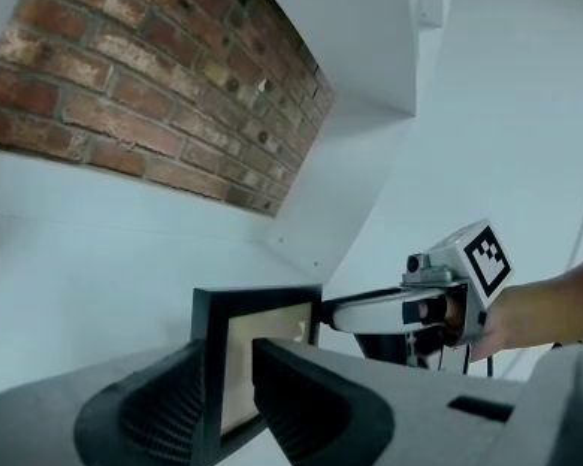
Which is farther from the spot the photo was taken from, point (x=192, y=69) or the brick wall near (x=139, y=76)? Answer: It would be point (x=192, y=69).
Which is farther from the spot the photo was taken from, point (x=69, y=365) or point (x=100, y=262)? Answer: It would be point (x=100, y=262).
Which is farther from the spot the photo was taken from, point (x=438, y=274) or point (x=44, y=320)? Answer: It would be point (x=438, y=274).
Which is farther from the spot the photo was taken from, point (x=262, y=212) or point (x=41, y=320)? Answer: It would be point (x=262, y=212).
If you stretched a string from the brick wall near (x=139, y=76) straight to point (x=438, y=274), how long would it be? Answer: My estimate is 504 mm.
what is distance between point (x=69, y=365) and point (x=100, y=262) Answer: 149 mm or so.
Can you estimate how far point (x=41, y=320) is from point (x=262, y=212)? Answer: Straight line: 734 mm.
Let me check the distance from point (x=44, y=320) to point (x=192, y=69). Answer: 466 mm or so.
